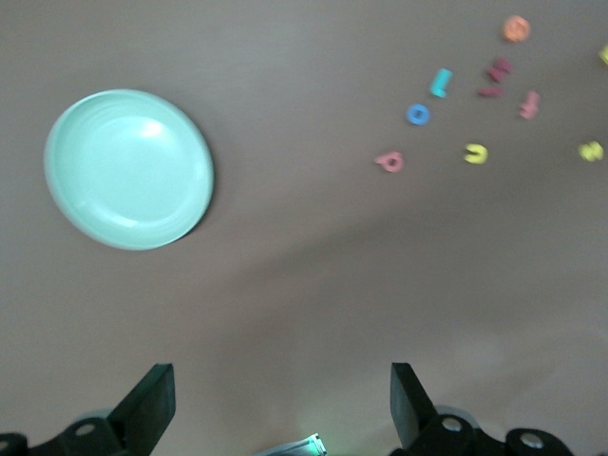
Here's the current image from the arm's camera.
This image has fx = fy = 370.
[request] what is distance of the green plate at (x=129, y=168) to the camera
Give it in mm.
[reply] Approximately 475 millimeters.
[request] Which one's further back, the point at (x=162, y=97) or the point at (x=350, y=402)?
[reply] The point at (x=350, y=402) is farther.
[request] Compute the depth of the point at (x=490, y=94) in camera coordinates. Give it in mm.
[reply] The point at (x=490, y=94) sits about 482 millimeters away.
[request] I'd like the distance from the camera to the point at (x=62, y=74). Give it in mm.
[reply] Maybe 442 millimeters.
